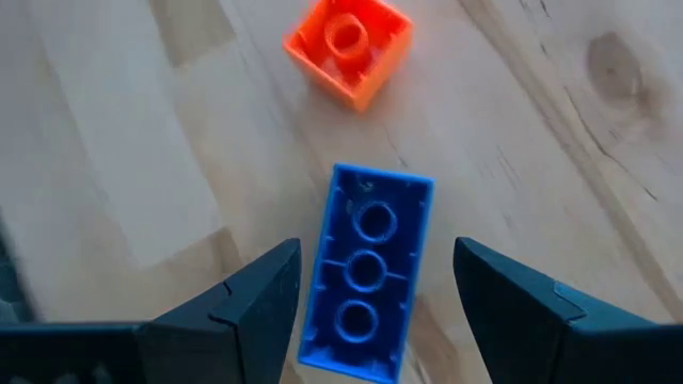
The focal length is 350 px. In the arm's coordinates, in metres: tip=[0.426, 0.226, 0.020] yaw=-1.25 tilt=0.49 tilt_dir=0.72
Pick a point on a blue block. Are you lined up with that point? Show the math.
Blue block: at (364, 283)
Going straight down, the gripper lands at: (382, 251)
Gap right in the picture: about -0.006 m
Gap up in the picture: about -0.009 m
Picture right, in the arm's axes = (cos(yaw), sin(yaw)) = (cos(-1.25), sin(-1.25)) = (0.315, -0.949)
Picture up, in the arm's axes = (-sin(yaw), cos(yaw)) = (0.949, 0.315)
Move = gap right * picture right + gap up * picture up = -0.006 * (0.315, -0.949) + (-0.009) * (0.949, 0.315) = (-0.010, 0.003) m
Target = tip + move = (0.426, 0.226) + (-0.010, 0.003) = (0.416, 0.229) m
Length of the move = sqrt((-0.010)^2 + 0.003^2) = 0.010 m
Lined up (within 0.02 m)? 0.010 < 0.02, so yes
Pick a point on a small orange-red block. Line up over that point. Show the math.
Small orange-red block: at (347, 46)
Going straight down, the gripper lands at: (382, 251)
Gap right in the picture: about -0.013 m
Gap up in the picture: about 0.070 m
Picture right, in the arm's axes = (cos(yaw), sin(yaw)) = (cos(-1.25), sin(-1.25)) = (0.315, -0.949)
Picture up, in the arm's axes = (-sin(yaw), cos(yaw)) = (0.949, 0.315)
Move = gap right * picture right + gap up * picture up = -0.013 * (0.315, -0.949) + 0.070 * (0.949, 0.315) = (0.062, 0.034) m
Target = tip + move = (0.426, 0.226) + (0.062, 0.034) = (0.488, 0.260) m
Length of the move = sqrt(0.062^2 + 0.034^2) = 0.071 m
Already lined up (within 0.02 m)? 0.071 >= 0.02, so no
